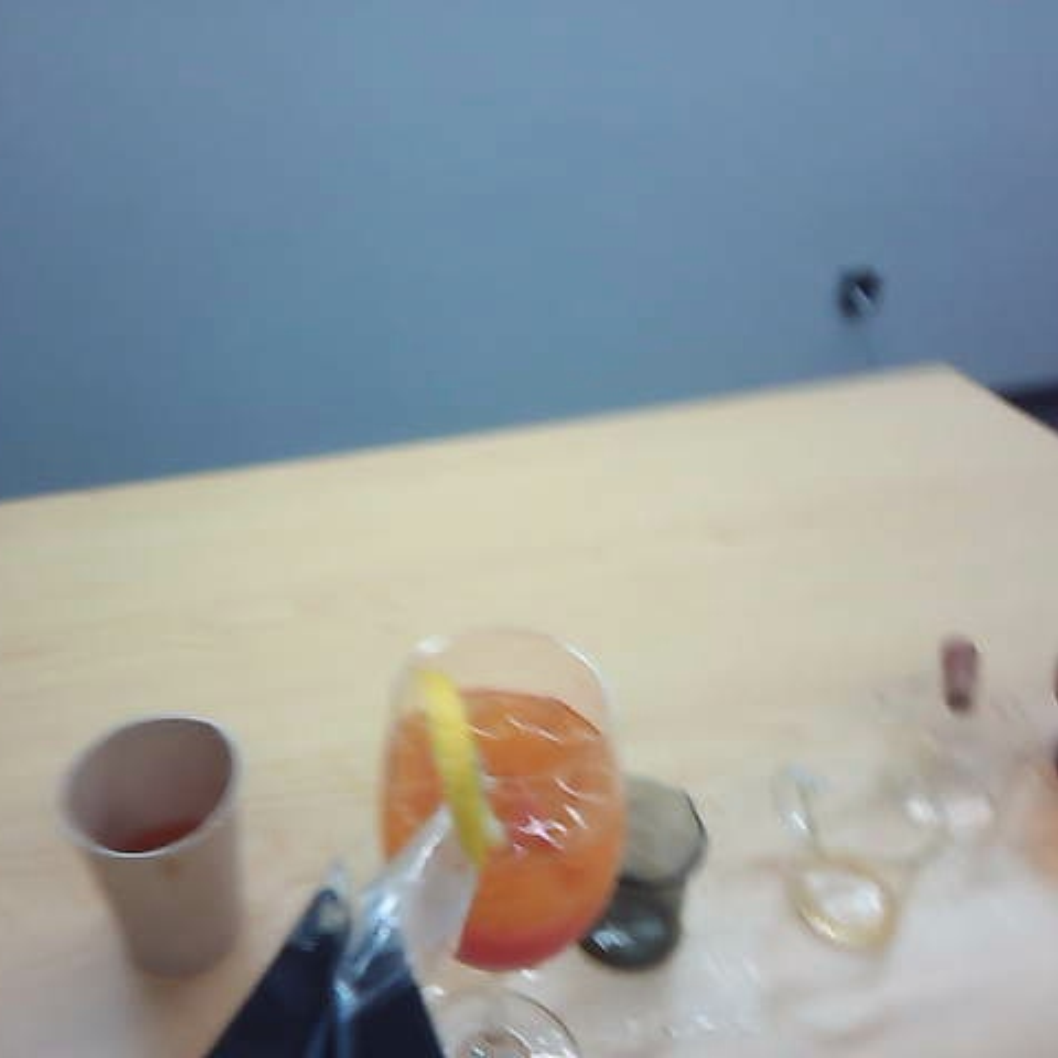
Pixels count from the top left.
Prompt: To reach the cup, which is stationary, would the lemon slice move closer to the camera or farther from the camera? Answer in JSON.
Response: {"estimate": "farther"}

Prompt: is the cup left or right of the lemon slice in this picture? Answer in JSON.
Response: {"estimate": "left"}

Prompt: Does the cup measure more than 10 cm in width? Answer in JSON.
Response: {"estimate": false}

